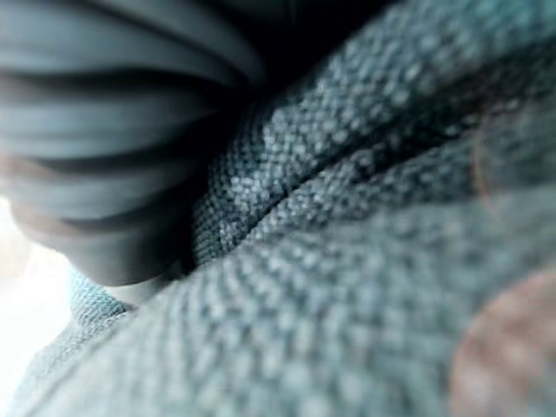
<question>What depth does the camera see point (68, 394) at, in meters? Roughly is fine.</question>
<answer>0.08 m</answer>
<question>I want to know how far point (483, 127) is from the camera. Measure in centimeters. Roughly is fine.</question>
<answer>4 cm</answer>
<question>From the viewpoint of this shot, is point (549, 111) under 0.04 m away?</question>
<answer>no</answer>
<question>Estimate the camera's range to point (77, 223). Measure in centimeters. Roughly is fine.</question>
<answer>7 cm</answer>
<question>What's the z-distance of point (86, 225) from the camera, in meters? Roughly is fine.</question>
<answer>0.07 m</answer>
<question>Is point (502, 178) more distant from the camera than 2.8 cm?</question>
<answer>yes</answer>
